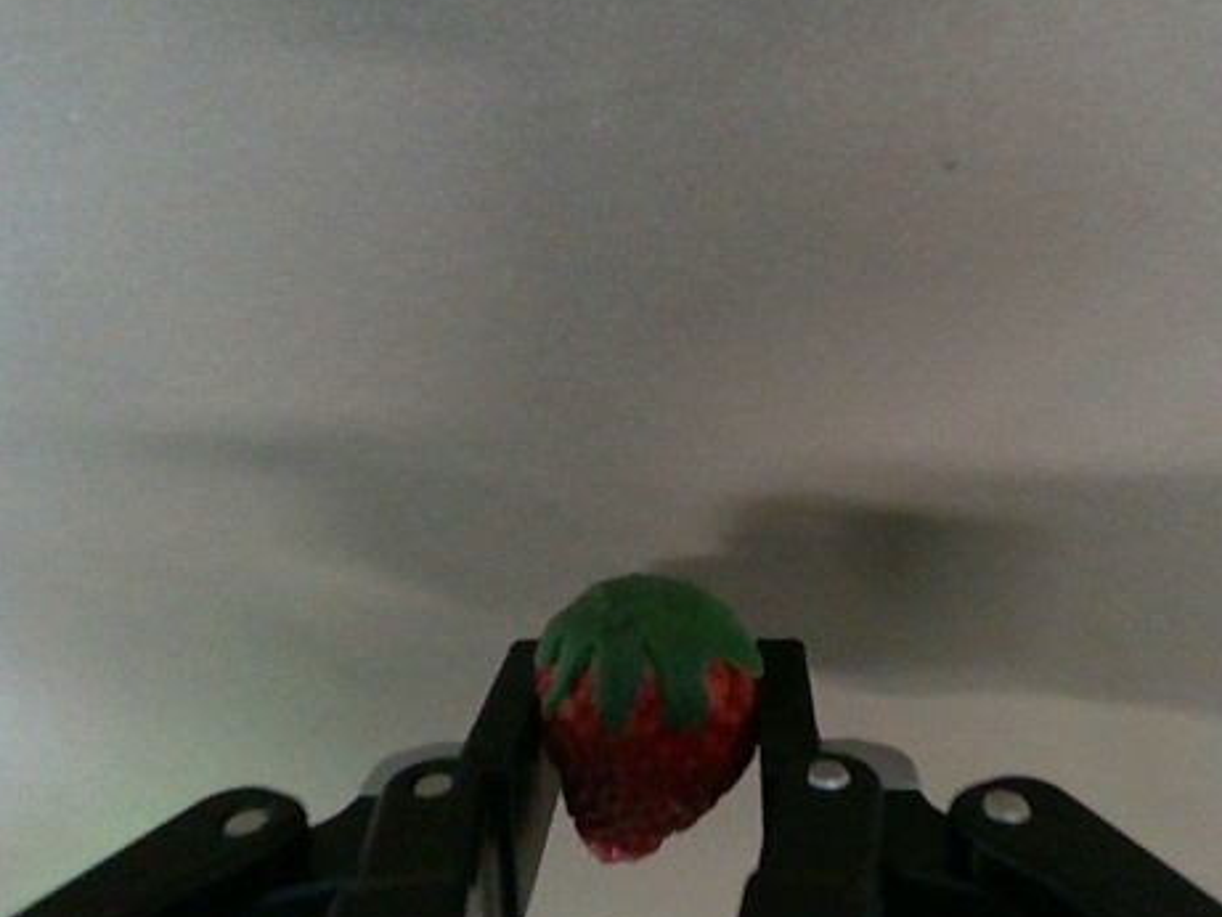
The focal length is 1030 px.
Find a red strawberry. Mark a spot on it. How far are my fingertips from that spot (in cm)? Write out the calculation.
Where the fingertips would meet: at (657, 695), depth ≈ 16.4 cm
Red strawberry: at (648, 732), depth ≈ 13.3 cm
Ahead = object depth − fingertip depth = 13.3 − 16.4 = -3.1 cm
Right of the fingertips ≈ 0.1 cm
Down from the fingertips ≈ -0.6 cm
Distance = √(ahead² + right² + down²) = √((-3.1)² + 0.1² + (-0.6)²) = 3.2 cm
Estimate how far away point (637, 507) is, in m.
0.166
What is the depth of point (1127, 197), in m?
0.121
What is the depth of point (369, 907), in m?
0.089
